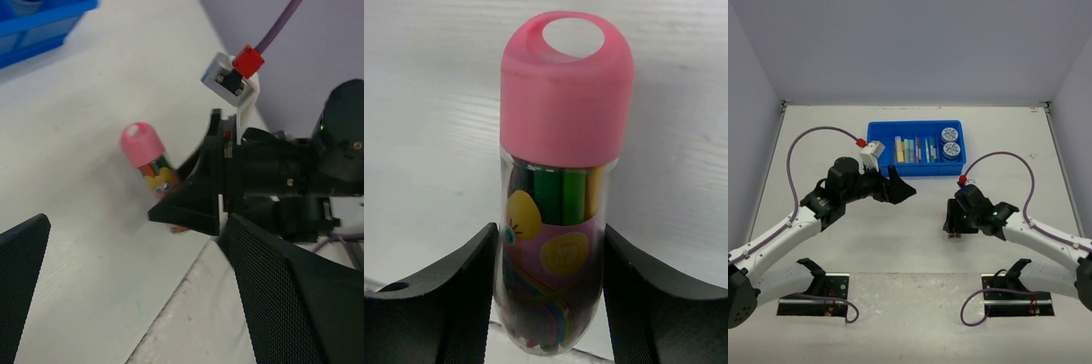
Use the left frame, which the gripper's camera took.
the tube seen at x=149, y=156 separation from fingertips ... 181 mm
